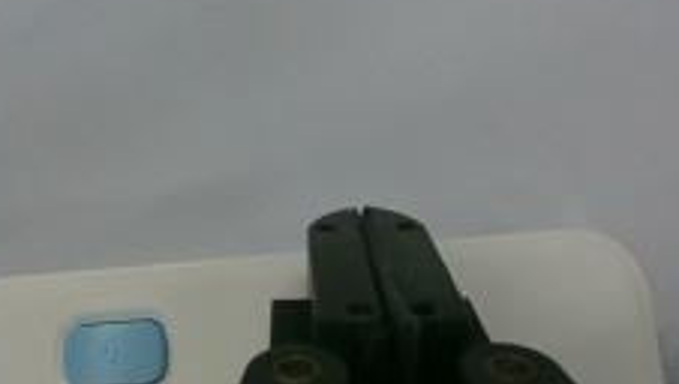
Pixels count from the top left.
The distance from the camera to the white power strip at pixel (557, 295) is 112 millimeters.
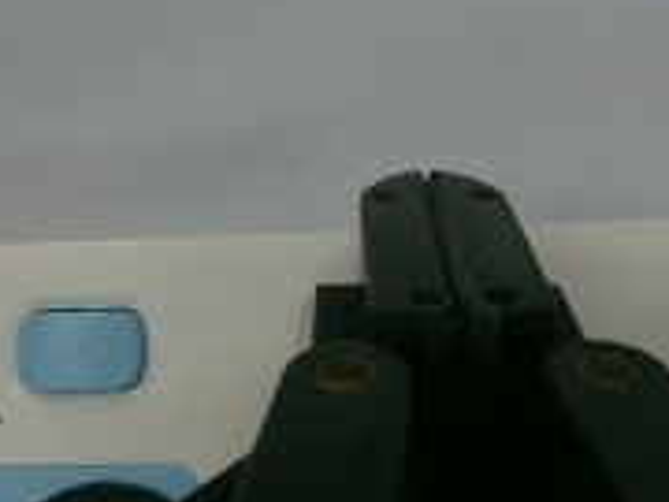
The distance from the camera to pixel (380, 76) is 145 millimeters.
